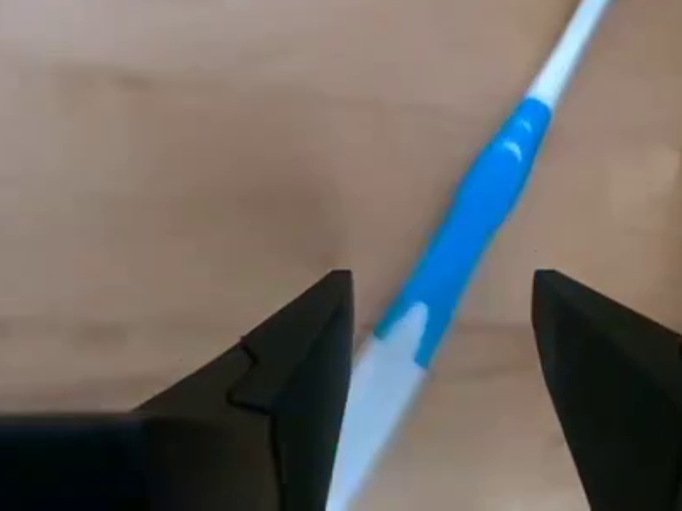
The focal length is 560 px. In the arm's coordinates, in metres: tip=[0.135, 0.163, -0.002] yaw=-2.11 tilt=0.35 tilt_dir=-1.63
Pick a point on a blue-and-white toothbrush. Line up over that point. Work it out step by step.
Blue-and-white toothbrush: at (486, 205)
Going straight down, the gripper lands at: (434, 278)
Gap right in the picture ~ 0.012 m
Gap up in the picture ~ 0.015 m
Picture right, in the arm's axes = (cos(yaw), sin(yaw)) = (cos(-2.11), sin(-2.11)) = (-0.513, -0.858)
Picture up, in the arm's axes = (-sin(yaw), cos(yaw)) = (0.858, -0.513)
Move = gap right * picture right + gap up * picture up = 0.012 * (-0.513, -0.858) + 0.015 * (0.858, -0.513) = (0.007, -0.018) m
Goal = tip + move = (0.135, 0.163) + (0.007, -0.018) = (0.142, 0.145) m
Distance to move = sqrt(0.007**2 + (-0.018)**2) = 0.019 m
Lined up to begin with (within 0.02 m)? 0.019 < 0.02, so yes
